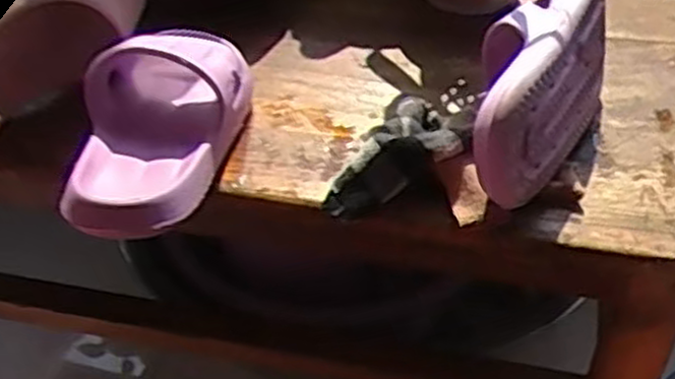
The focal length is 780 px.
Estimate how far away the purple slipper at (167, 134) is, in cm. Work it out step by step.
Opposite edges: (149, 33), (149, 237)
Physical size across the line of sight ~ 14.6 cm
Size in the image = 237 - 33 = 204 px
Depth = focal length * physical size / size in the image = 780 * 14.6 / 204 = 55.8 cm
